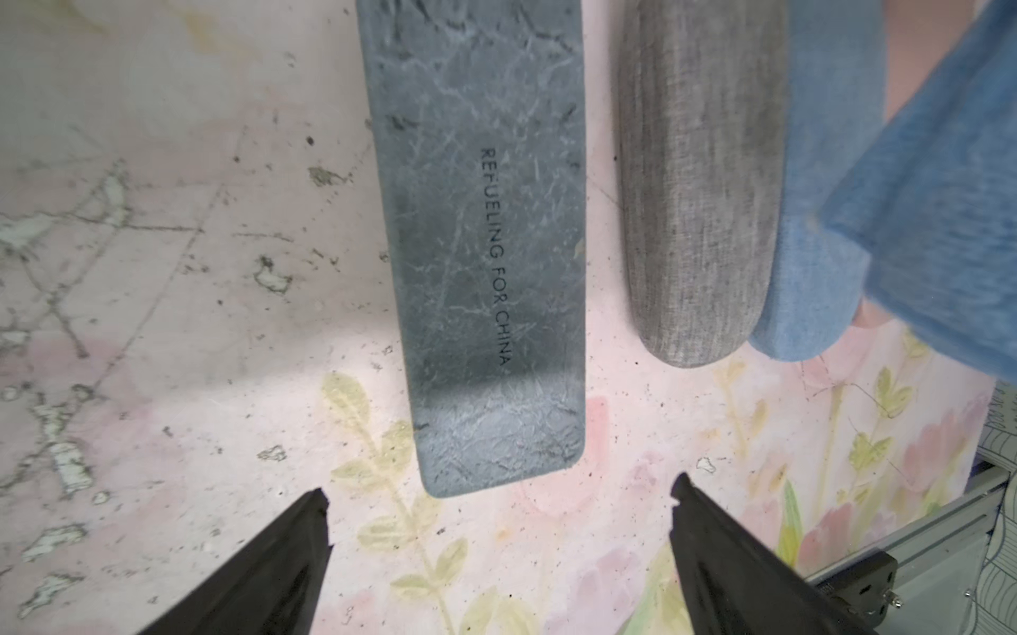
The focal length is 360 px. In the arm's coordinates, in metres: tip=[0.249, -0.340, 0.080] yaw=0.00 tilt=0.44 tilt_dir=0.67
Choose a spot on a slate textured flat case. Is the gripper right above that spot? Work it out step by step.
Slate textured flat case: at (484, 246)
Spot straight below the gripper: (468, 441)
Error right in the picture ≈ 0.005 m
Error up in the picture ≈ 0.064 m
Picture right, in the arm's axes = (cos(yaw), sin(yaw)) = (cos(0.00), sin(0.00)) = (1.000, 0.000)
Picture up, in the arm's axes = (-sin(yaw), cos(yaw)) = (0.000, 1.000)
Move = error right * picture right + error up * picture up = 0.005 * (1.000, 0.000) + 0.064 * (0.000, 1.000) = (0.005, 0.064) m
New position = tip + move = (0.249, -0.340) + (0.005, 0.064) = (0.254, -0.276) m
Length of the move = sqrt(0.005^2 + 0.064^2) = 0.064 m
Lined up (within 0.02 m)? 0.064 >= 0.02, so no
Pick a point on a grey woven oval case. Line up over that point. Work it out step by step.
Grey woven oval case: at (699, 219)
Spot straight below the gripper: (468, 441)
Error right in the picture ≈ 0.089 m
Error up in the picture ≈ 0.073 m
Picture right, in the arm's axes = (cos(yaw), sin(yaw)) = (cos(0.00), sin(0.00)) = (1.000, 0.000)
Picture up, in the arm's axes = (-sin(yaw), cos(yaw)) = (0.000, 1.000)
Move = error right * picture right + error up * picture up = 0.089 * (1.000, 0.000) + 0.073 * (0.000, 1.000) = (0.089, 0.073) m
New position = tip + move = (0.249, -0.340) + (0.089, 0.073) = (0.338, -0.267) m
Length of the move = sqrt(0.089^2 + 0.073^2) = 0.115 m
Lined up to begin with (within 0.02 m)? 0.115 >= 0.02, so no
